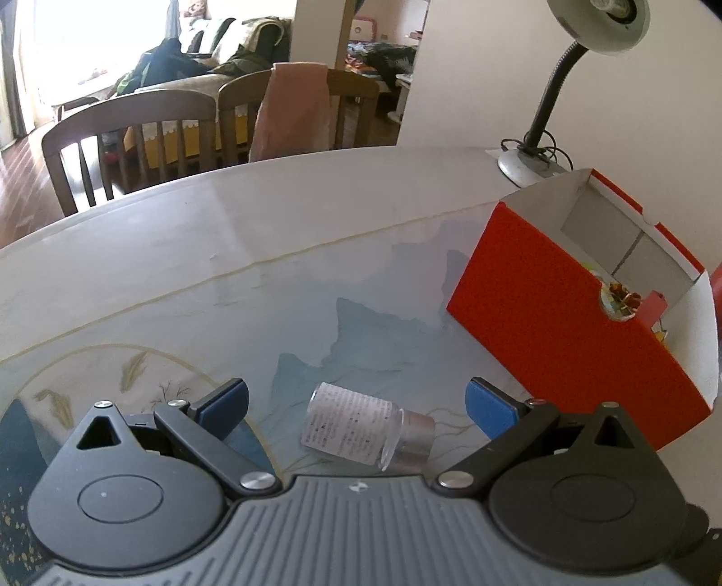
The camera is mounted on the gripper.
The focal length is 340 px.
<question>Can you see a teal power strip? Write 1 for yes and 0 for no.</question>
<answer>0</answer>
<question>Point to the silver cap.</question>
<answer><414, 442></answer>
<question>Find the grey desk lamp. Give the pixel, then the depth in cm.</question>
<answer><524, 167>, 47.7 cm</answer>
<question>camera to the spot at <397, 119> distance pls</question>
<answer>280.7 cm.</answer>
<question>Locate an open red box with one point.</question>
<answer><577, 316></answer>
